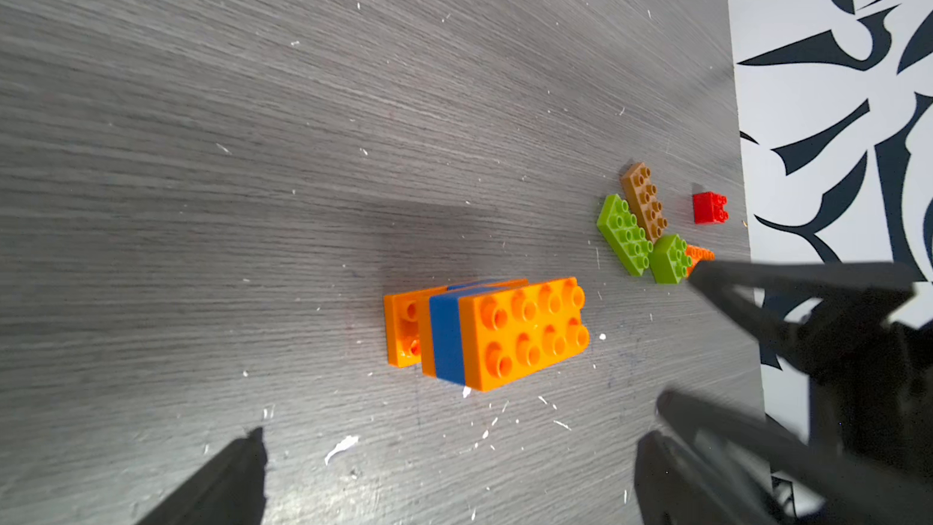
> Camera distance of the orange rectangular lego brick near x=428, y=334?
0.164 m from the camera.
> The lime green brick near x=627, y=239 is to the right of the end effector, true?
Yes
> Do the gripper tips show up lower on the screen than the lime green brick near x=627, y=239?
Yes.
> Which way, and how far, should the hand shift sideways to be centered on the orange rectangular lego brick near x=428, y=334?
Close to 0.005 m left.
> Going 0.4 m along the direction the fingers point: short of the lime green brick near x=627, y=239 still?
No
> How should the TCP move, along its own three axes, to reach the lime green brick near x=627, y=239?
Shift 0.151 m right, 0.060 m down and 0.226 m forward.
